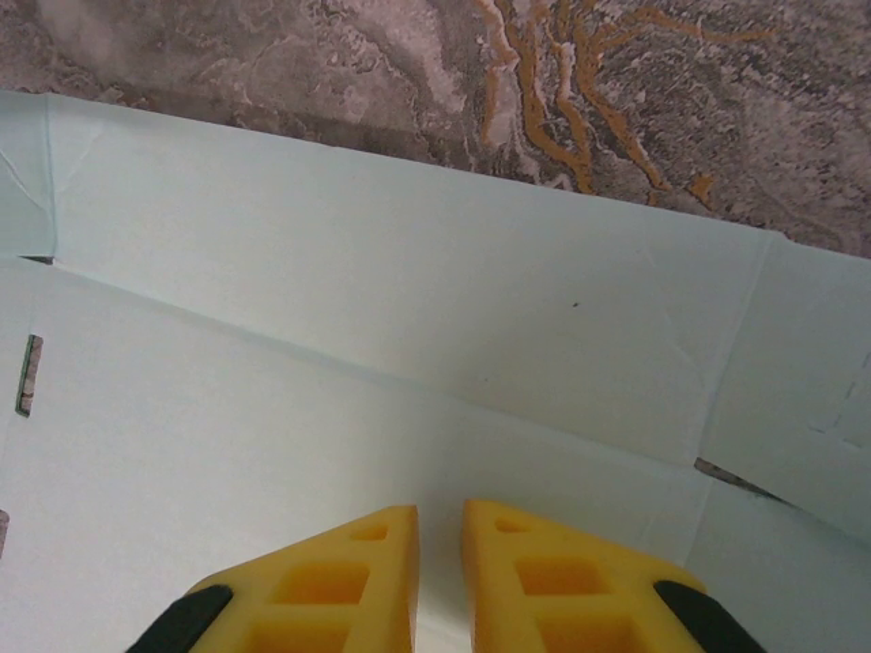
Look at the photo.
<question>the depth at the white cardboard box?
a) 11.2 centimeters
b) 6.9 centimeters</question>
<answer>a</answer>
